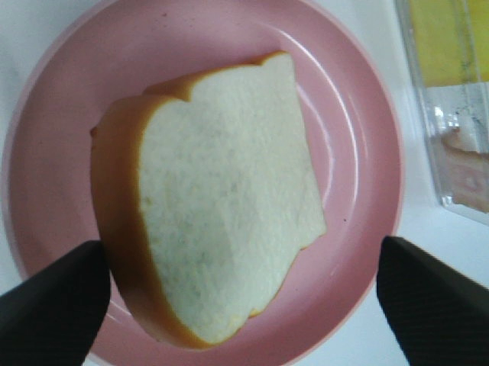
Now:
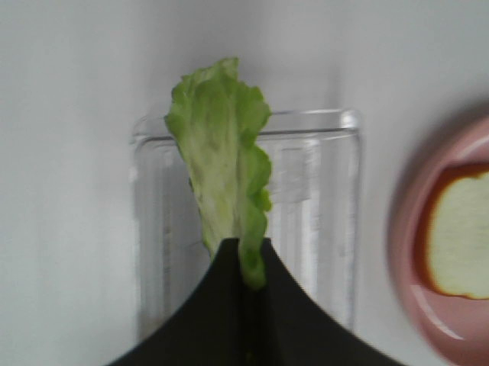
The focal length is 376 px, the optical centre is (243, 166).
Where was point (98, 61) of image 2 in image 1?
out of view
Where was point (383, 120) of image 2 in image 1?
out of view
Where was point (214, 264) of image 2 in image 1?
on the gripper
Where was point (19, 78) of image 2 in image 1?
out of view
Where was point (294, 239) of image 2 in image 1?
out of view
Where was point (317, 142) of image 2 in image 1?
out of view
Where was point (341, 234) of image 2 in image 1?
out of view
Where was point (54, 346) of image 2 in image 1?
out of view
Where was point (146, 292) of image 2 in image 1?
out of view
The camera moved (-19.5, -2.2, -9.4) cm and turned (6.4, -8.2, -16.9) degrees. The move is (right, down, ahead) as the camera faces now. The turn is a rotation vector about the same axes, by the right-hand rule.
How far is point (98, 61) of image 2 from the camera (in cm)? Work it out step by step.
In image 1: out of view, so can't triangulate
Depth by eye: about 23.6 cm
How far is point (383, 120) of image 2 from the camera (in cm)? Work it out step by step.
In image 1: out of view, so can't triangulate
Depth by eye: about 28.0 cm
